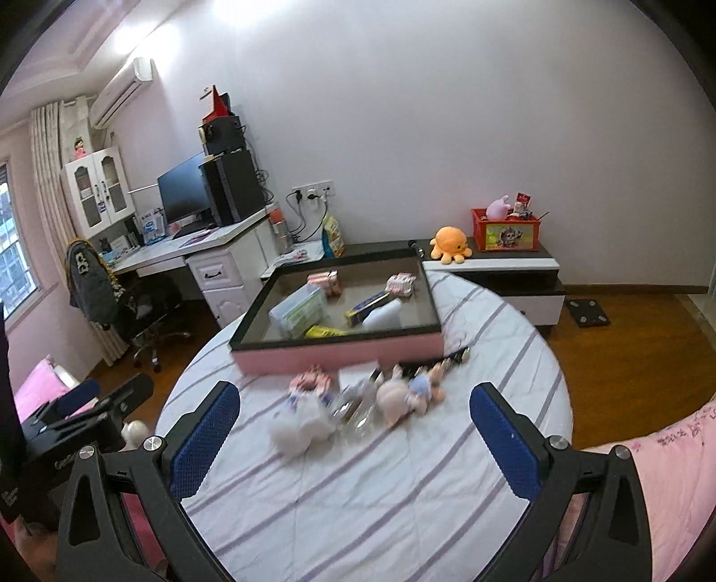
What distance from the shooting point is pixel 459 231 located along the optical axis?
1.160 m

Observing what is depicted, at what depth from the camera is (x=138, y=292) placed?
144.9cm

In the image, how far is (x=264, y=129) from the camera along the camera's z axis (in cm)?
127.6

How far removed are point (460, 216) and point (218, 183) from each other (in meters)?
1.277

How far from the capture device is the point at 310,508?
0.202 meters

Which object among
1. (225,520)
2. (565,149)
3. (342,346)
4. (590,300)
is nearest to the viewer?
(225,520)

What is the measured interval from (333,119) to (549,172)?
1.183 meters

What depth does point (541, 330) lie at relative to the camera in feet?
3.934

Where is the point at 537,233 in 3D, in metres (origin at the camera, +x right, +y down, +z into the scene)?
(0.889, -0.354, 1.082)

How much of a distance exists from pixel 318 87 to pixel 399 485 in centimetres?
159.2

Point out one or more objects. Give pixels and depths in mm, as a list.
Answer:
- low cabinet [492, 269]: 1085 mm
- round striped table [403, 470]: 223 mm
- doll [412, 390]: 281 mm
- pink box [340, 352]: 331 mm
- white plush [298, 430]: 249 mm

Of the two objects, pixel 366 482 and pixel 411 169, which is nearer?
pixel 366 482

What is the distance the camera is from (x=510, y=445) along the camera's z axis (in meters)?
0.071

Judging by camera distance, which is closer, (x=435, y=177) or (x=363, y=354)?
(x=363, y=354)

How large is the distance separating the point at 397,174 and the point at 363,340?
48.99 inches

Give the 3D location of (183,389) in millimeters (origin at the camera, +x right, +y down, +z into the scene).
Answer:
(-269, 130, 364)

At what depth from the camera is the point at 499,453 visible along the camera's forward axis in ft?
0.252

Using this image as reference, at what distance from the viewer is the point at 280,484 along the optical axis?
22.8cm
